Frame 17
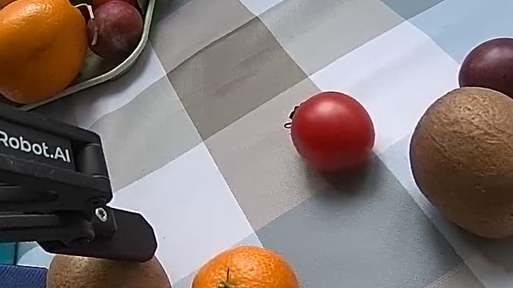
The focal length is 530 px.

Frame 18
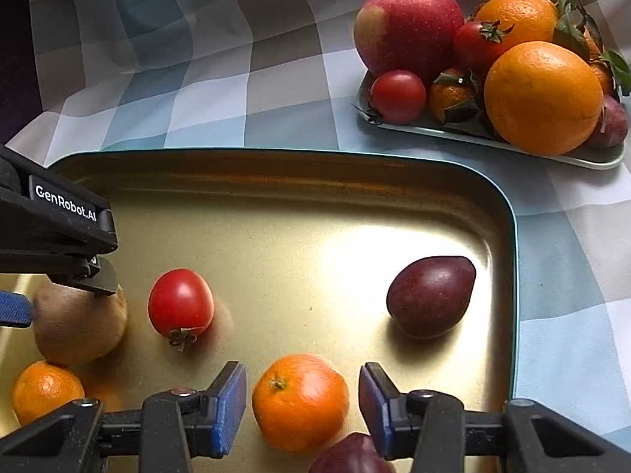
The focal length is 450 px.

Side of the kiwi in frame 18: left.
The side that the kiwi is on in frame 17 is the right.
